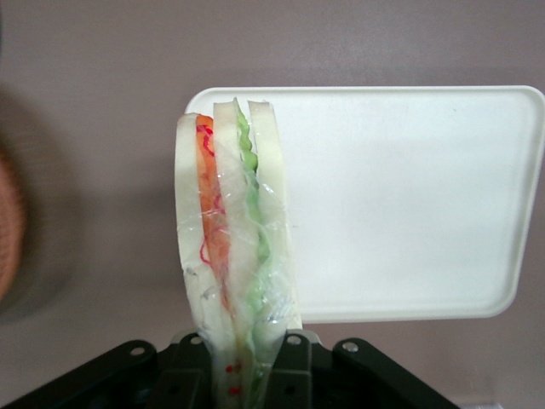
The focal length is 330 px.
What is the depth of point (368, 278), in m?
0.393
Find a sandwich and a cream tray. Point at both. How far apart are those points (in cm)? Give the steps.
Sandwich: pixel (231, 231), depth ≈ 12.4 cm
Cream tray: pixel (399, 204), depth ≈ 37.1 cm
Gap in the image plane ≈ 15.8 cm
Depth gap = 37.1 - 12.4 = 24.7 cm
Total distance = √(gap in the image plane² + depth gap²) = √(15.8² + 24.7²) = 29.3 cm
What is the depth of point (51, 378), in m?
0.416
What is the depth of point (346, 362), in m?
0.106
